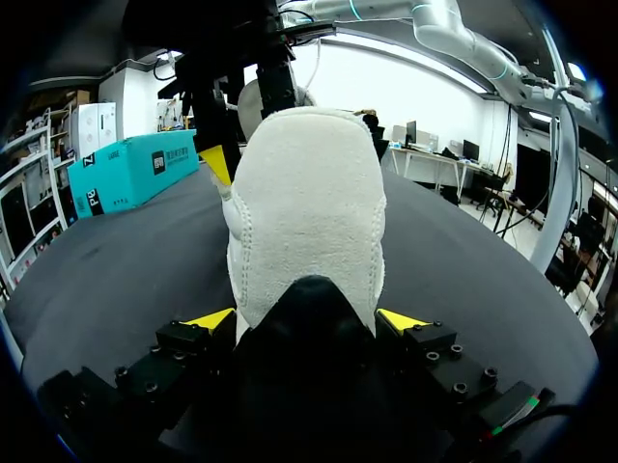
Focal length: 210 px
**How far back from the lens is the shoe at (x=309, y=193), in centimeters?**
7.1 cm

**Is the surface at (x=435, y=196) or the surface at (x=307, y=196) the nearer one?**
the surface at (x=307, y=196)

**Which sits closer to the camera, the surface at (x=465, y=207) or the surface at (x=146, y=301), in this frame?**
the surface at (x=146, y=301)

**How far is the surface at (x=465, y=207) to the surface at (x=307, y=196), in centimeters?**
388.8 cm

